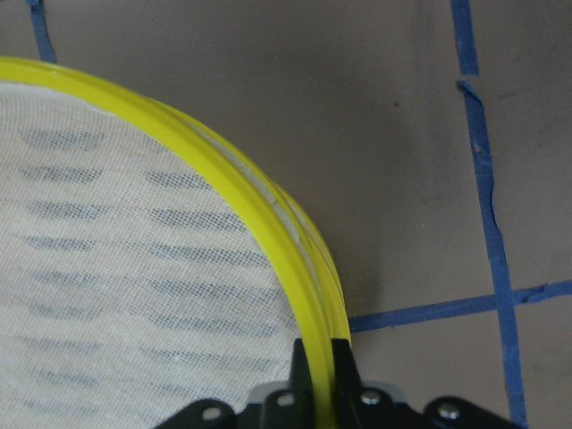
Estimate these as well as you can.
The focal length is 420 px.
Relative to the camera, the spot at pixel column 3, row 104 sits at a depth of 14.8 cm.
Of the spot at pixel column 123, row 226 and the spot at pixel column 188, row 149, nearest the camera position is the spot at pixel column 188, row 149.
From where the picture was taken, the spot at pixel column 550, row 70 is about 23.2 cm away.
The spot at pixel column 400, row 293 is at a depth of 25.4 cm.
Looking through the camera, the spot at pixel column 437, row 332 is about 25.5 cm away.
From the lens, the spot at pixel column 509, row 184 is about 24.1 cm away.
